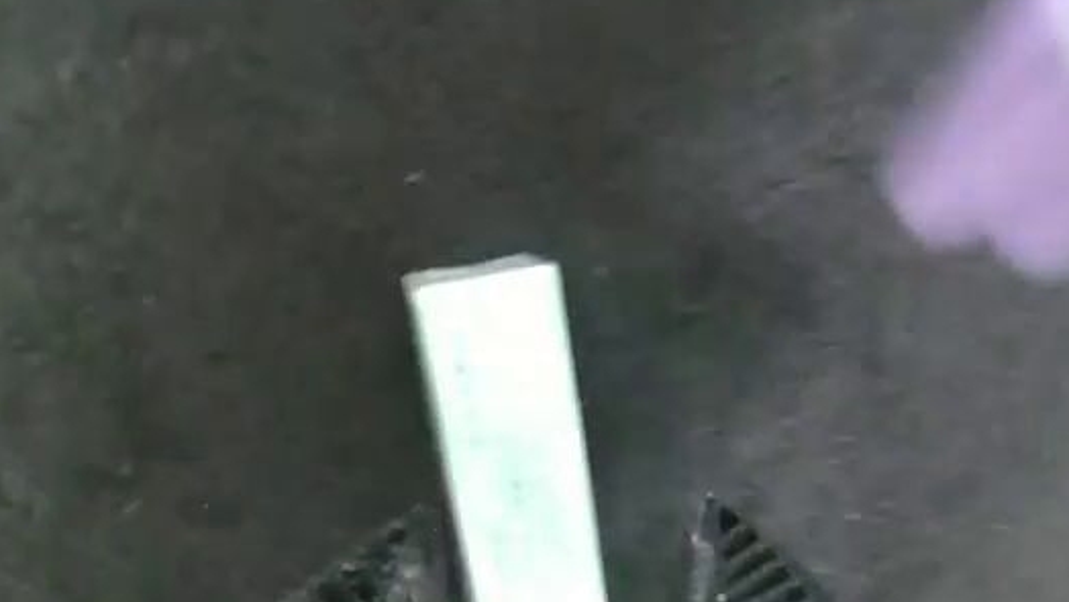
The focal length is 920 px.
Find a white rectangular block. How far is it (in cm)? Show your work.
Pixel: (490, 319)
Endpoints: (454, 512), (590, 484)
Apparent size = sqrt((590 - 454)^2 + (512 - 484)^2) = 139 px
Real size ≈ 1.9 cm
Depth = focal length * real size / apparent size = 920 * 1.9 / 139 = 12.6 cm
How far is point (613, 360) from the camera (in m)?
0.131
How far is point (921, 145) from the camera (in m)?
0.131
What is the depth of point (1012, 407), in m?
0.143
